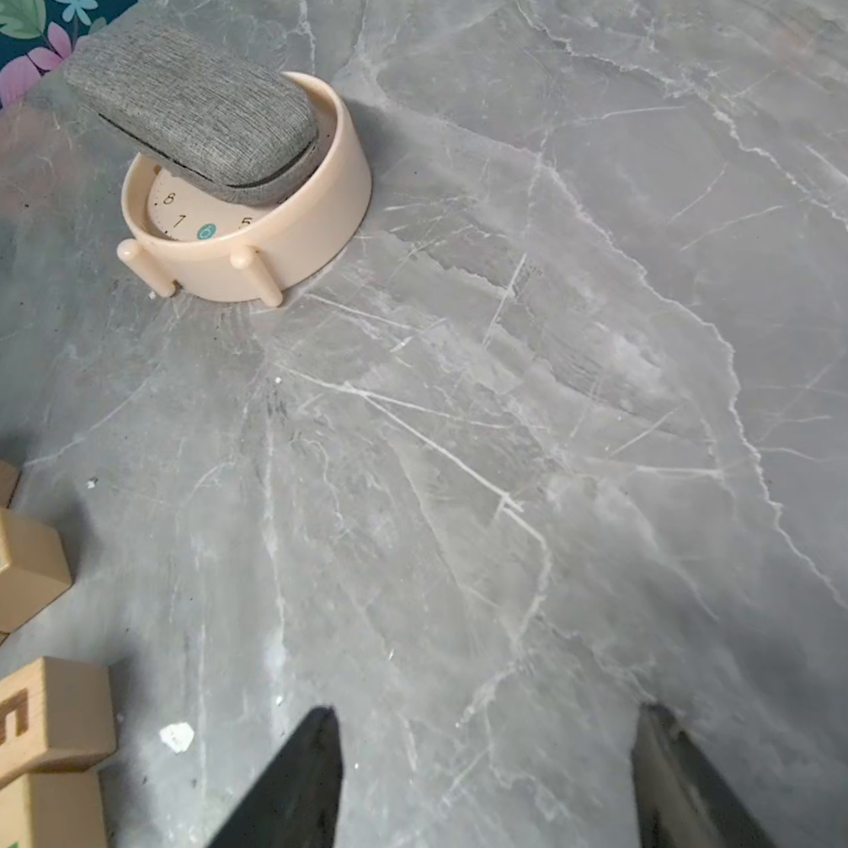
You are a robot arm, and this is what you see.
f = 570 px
<question>For the wooden block at (24,847) to be deleted by the crop, which half of the frame should be trimmed off, left or right?</question>
<answer>left</answer>
<question>To make more packing room between the gripper and the wooden block at (24,847), which direction should the wooden block at (24,847) be pushed, as seen from the camera, left or right?</question>
<answer>left</answer>
